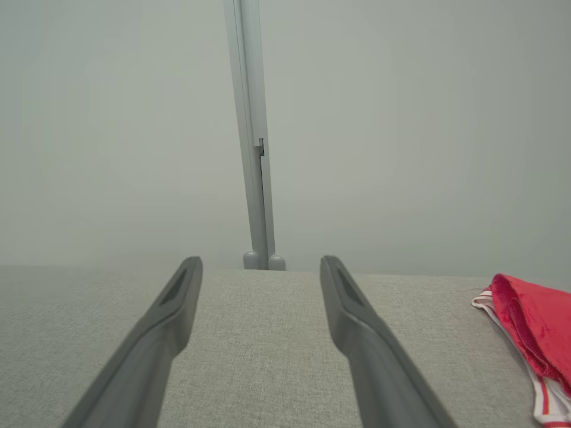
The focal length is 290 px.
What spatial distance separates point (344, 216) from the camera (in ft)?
2.104

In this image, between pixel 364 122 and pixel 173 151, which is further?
pixel 173 151

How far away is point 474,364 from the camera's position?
0.748ft

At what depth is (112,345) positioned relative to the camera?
246mm

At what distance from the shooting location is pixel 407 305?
1.005 ft

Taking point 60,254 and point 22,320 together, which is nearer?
point 22,320

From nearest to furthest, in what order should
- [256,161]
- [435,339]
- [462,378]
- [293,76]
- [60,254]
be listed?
1. [462,378]
2. [435,339]
3. [293,76]
4. [256,161]
5. [60,254]

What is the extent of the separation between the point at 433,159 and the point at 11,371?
669mm

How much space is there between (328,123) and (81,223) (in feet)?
2.268

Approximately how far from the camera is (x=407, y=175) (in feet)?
1.952

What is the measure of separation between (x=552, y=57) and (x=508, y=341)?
49.3cm

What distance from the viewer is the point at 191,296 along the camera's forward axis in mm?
86

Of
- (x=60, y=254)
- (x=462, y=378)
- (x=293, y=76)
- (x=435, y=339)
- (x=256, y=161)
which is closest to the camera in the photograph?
(x=462, y=378)

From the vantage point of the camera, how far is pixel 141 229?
738 mm

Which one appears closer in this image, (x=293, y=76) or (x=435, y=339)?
(x=435, y=339)

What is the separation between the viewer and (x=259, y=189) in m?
0.673

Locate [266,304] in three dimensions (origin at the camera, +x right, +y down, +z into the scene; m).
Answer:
(-0.021, 0.097, 0.307)

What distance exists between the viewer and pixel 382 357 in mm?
67

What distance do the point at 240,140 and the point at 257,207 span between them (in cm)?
15.4

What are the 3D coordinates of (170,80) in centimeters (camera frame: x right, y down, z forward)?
(-23.7, -27.4, 60.2)

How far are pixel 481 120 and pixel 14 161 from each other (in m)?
1.066

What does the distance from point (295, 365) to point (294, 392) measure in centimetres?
2.5

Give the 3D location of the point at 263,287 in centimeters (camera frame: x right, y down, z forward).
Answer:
(-2.7, 8.8, 34.4)
